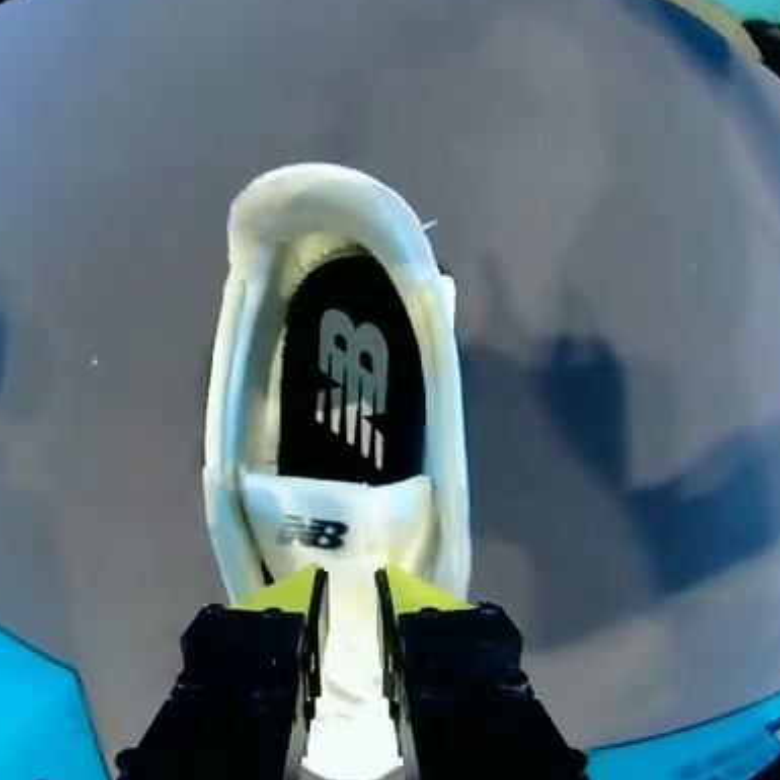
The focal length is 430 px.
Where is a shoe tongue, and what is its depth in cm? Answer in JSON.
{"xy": [349, 529], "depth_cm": 11.2}
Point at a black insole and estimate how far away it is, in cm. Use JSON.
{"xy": [349, 371], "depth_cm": 16.3}
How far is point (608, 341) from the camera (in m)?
0.195
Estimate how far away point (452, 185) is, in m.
0.193
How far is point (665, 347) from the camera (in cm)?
19.3
